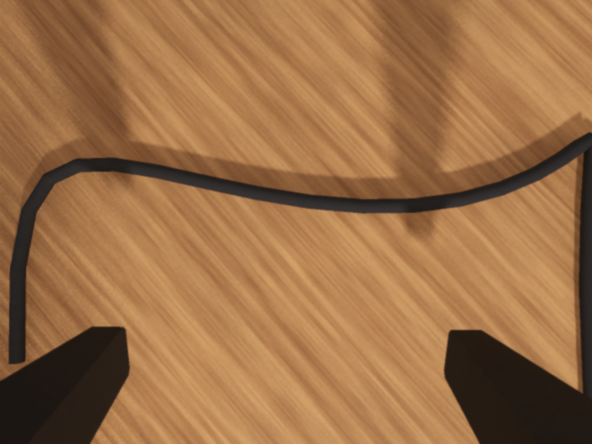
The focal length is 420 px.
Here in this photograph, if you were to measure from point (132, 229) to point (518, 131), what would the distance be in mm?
120

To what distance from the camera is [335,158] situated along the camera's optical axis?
12.7 cm

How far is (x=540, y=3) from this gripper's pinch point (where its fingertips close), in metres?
0.124

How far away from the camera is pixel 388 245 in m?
0.124

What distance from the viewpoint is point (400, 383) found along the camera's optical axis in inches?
4.76

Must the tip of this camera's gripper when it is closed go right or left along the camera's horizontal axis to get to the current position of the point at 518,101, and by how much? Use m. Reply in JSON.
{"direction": "right", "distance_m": 0.068}

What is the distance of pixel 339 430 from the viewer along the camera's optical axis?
12.1 centimetres

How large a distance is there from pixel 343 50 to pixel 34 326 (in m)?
0.128

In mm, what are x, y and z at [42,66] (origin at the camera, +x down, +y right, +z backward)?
(-50, -82, -135)

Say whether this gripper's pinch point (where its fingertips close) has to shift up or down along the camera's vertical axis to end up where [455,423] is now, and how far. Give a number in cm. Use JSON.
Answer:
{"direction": "down", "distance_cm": 2.6}

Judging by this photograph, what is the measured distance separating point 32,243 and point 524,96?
15.7cm

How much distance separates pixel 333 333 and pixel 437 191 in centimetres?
5.2

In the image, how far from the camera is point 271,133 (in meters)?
0.128

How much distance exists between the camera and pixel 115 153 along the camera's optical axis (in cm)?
13.2

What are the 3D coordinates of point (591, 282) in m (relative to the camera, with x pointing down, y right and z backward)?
(0.017, 0.081, -0.115)

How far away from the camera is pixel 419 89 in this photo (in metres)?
0.126

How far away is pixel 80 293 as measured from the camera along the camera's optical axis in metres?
0.129

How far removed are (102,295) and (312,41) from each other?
0.102 m

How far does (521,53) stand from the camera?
125 millimetres

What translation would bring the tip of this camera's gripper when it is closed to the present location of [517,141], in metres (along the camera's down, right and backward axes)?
(-0.055, 0.067, -0.022)

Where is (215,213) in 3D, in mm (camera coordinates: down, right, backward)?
(-3, -25, -128)

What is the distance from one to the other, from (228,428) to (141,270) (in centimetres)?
5.4
